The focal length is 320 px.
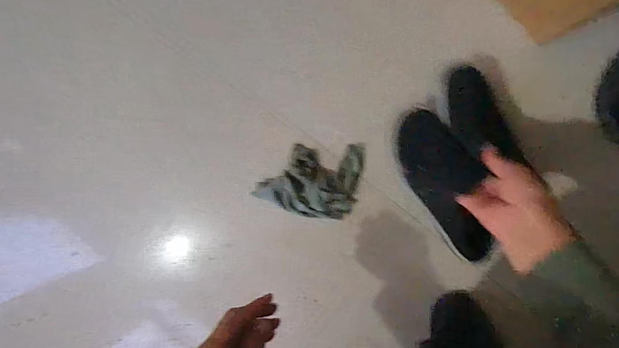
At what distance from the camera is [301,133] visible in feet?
1.947

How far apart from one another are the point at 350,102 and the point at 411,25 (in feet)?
0.563

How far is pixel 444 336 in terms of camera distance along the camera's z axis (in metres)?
0.541

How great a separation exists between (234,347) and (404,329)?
0.337 m

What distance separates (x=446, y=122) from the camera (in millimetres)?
477

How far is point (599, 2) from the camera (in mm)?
465

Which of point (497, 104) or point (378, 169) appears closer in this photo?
point (497, 104)

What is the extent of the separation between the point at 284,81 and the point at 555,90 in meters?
0.462

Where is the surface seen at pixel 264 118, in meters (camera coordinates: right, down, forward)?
(-0.080, -0.100, 0.581)

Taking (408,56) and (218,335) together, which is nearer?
(218,335)

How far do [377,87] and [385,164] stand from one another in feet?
0.481

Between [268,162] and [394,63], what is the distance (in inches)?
11.63

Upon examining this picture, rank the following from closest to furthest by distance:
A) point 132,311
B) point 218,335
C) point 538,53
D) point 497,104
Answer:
point 132,311 → point 218,335 → point 497,104 → point 538,53

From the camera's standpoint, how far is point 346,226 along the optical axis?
22.71 inches

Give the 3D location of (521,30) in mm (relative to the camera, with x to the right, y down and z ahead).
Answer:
(351, -238, 530)

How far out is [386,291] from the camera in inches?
22.83

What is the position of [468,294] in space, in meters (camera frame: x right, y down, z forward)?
(0.271, 0.206, 0.540)

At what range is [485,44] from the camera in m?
0.555

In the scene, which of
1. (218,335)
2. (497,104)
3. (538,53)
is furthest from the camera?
(538,53)

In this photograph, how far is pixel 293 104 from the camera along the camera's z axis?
23.74 inches

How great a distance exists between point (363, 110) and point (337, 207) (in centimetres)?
18.8

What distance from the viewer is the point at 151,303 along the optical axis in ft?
1.158
